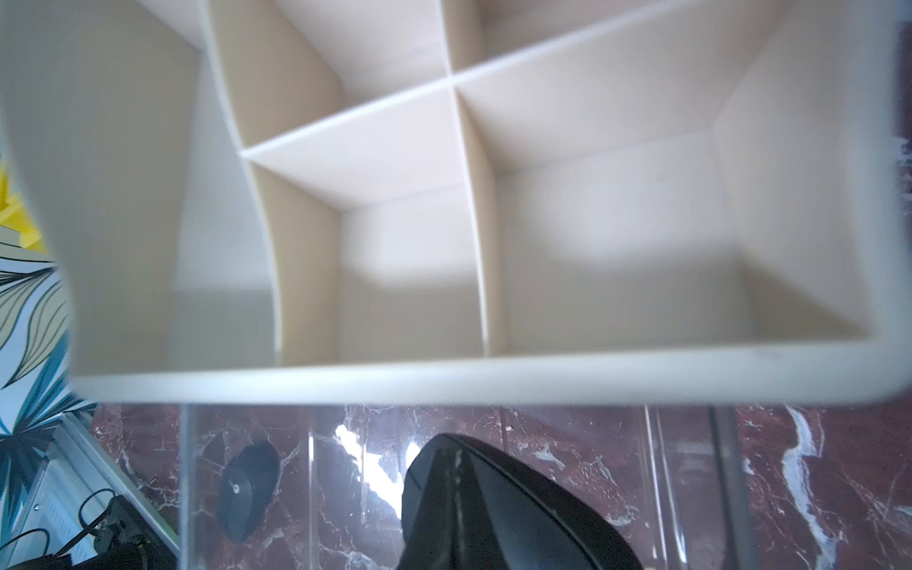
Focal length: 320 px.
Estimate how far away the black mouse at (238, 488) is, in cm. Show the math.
Real span ≈ 5.9 cm
Endpoints: (221, 482), (271, 499)
Span in the image = sqrt((271 - 221)^2 + (499 - 482)^2) = 53 px
Distance from the camera = focal length * real span / span in the image = 320 * 5.9 / 53 = 35.6 cm
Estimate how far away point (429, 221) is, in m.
0.094
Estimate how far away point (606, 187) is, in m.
0.079
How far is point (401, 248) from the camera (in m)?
0.096
